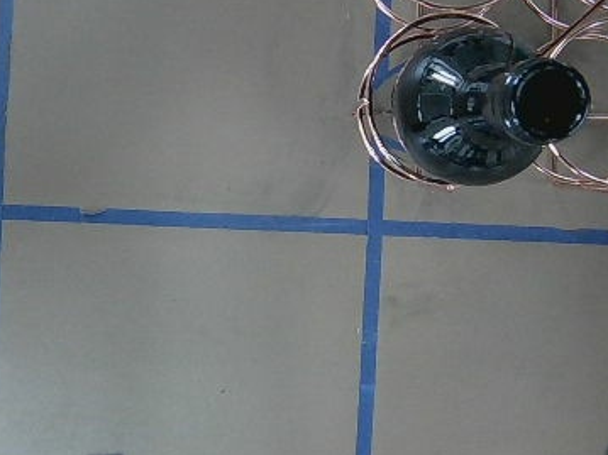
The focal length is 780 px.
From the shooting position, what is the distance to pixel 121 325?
0.508 meters

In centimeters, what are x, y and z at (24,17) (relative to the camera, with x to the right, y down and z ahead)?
(-17.9, -13.4, 49.3)

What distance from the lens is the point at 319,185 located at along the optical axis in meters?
0.501

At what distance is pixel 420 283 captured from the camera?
0.505m

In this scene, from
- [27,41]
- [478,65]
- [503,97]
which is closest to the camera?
[503,97]

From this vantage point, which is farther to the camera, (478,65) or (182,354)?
(182,354)

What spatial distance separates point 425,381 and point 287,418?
92 millimetres

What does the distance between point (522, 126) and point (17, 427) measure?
40.0cm

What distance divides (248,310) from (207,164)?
0.097 m

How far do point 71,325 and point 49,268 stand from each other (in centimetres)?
4.0

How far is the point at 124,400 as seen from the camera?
1.676 ft

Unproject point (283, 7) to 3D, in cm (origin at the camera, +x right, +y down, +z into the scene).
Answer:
(-1.3, -14.1, 49.3)

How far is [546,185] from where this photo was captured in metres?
0.501

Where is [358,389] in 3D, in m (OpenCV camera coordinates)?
(0.035, 0.104, 0.510)

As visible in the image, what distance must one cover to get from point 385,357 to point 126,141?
21.6 centimetres

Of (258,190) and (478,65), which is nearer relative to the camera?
(478,65)

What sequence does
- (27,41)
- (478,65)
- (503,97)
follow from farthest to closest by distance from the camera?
(27,41) > (478,65) > (503,97)

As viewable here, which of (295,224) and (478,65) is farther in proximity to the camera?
(295,224)

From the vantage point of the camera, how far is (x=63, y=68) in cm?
49.6

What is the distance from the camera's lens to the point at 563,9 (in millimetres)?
495

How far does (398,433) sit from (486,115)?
0.921 feet

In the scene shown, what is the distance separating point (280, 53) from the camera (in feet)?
1.623

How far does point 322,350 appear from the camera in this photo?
508 mm
